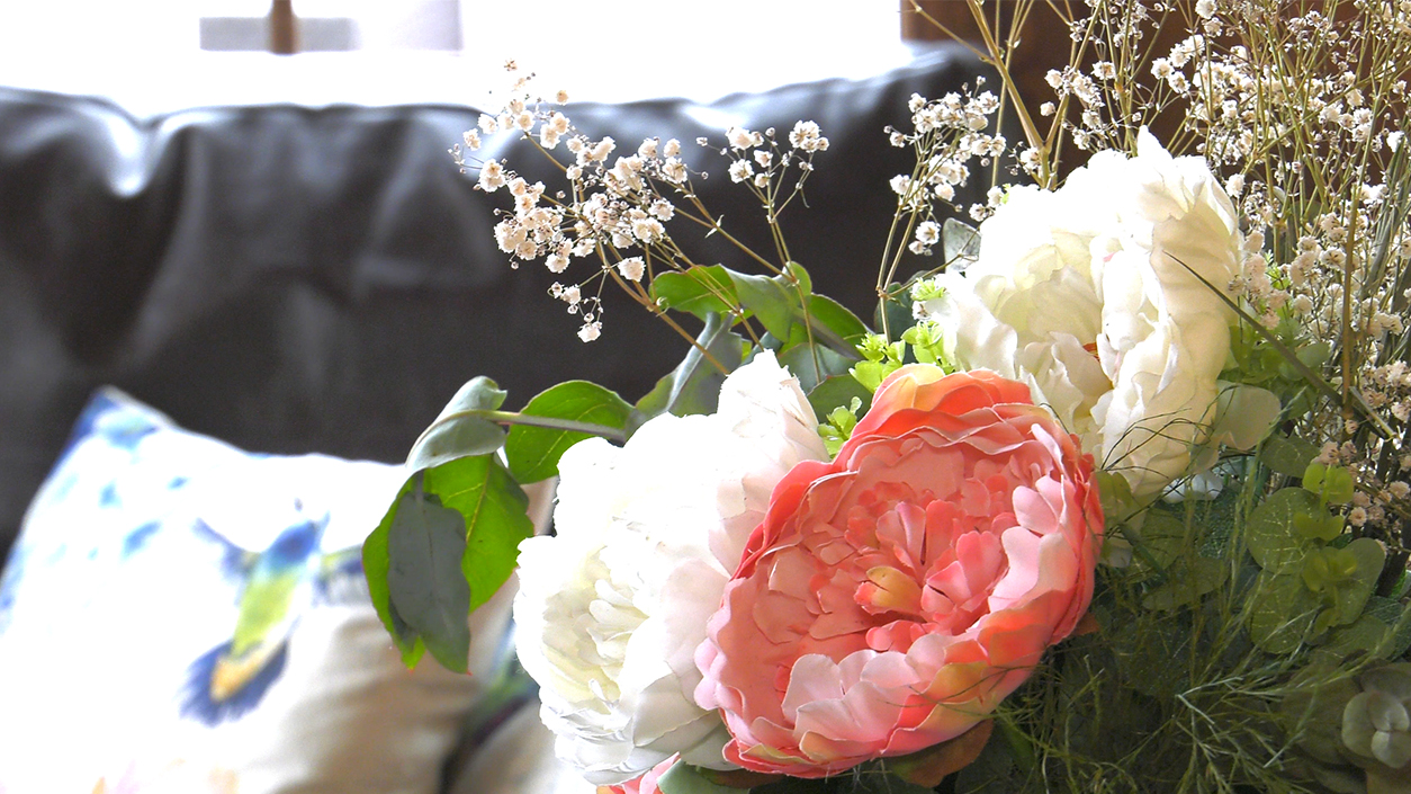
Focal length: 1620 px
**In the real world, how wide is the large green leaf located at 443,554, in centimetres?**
4.6 cm

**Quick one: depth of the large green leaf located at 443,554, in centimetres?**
53.7 cm

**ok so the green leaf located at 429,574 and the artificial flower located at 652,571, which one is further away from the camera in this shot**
the green leaf

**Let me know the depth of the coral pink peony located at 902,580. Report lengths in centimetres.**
39.6 cm

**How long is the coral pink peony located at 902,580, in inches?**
4.5 in

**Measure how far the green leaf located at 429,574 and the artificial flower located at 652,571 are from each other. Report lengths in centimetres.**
15.9 cm

